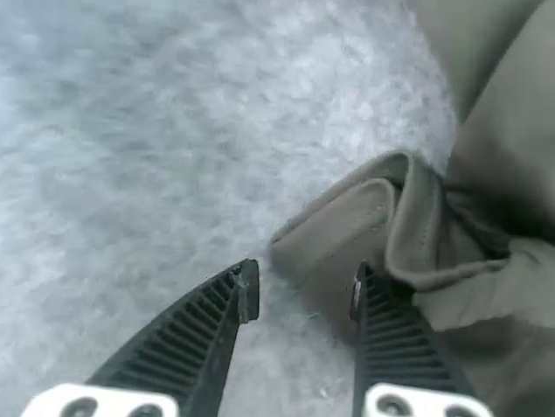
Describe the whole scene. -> A crumpled grayish-olive cloth, with folds and visible stitching, lies on the right side of a mottled pale gray surface. Two black ridged gripper fingers with white parts at their bases reach in from the bottom edge. The left part of the surface is empty, and the image is somewhat blurry.
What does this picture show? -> A close-up of a gripper's two dark ridged fingers near a bunched-up grayish-olive piece of fabric on a mottled light gray surface.
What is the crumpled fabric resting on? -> a mottled light gray surface
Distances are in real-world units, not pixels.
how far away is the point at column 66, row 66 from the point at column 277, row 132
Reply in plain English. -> As the crow flies, the point at column 277, row 132 to the point at column 66, row 66 is 7.0cm.
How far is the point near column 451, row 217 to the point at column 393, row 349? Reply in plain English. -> The point near column 451, row 217 and the point at column 393, row 349 sit about 6.0cm from each other.
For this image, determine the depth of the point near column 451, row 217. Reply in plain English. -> The distance from the camera to the point near column 451, row 217 comes out to 13.2cm.
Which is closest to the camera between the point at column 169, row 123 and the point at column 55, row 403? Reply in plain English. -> Between the point at column 169, row 123 and the point at column 55, row 403, the one closer to the camera is the point at column 55, row 403.
